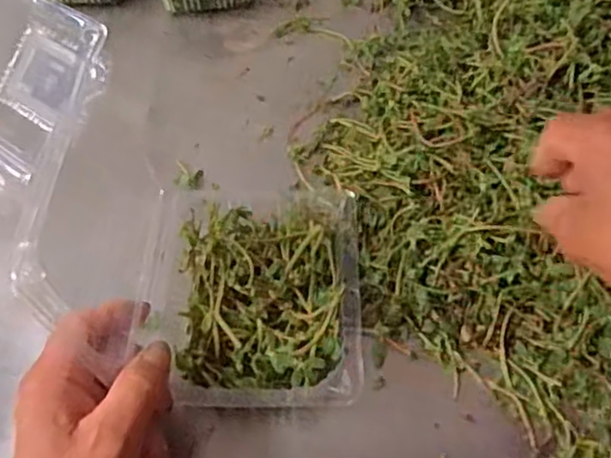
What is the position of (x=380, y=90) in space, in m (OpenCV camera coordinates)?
(0.058, -0.109, 0.507)

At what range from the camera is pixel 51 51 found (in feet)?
1.67

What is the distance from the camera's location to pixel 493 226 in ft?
1.30

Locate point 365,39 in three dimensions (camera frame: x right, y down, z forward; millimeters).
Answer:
(52, -163, 557)

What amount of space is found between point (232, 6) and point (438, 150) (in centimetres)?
26.5

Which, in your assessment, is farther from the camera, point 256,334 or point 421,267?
point 421,267

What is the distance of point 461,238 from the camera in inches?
15.79

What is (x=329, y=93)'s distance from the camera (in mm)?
514

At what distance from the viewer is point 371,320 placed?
0.39m

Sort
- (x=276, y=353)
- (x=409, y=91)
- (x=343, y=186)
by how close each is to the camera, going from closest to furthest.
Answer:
(x=276, y=353), (x=343, y=186), (x=409, y=91)

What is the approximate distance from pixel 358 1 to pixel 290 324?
0.35 metres

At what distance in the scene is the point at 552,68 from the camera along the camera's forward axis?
1.501ft

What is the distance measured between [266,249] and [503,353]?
147 millimetres

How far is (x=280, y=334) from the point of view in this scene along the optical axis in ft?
1.19

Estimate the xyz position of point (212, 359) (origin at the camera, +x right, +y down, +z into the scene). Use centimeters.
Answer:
(-5.2, 7.2, 36.2)

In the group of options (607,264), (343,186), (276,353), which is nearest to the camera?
(607,264)

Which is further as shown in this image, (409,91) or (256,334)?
(409,91)

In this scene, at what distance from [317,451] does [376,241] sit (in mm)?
138

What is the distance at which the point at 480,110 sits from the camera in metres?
0.46

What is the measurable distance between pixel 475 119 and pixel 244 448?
10.51 inches

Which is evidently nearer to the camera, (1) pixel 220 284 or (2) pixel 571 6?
(1) pixel 220 284

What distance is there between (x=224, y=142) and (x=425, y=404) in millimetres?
239

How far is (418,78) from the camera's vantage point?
51.0 cm
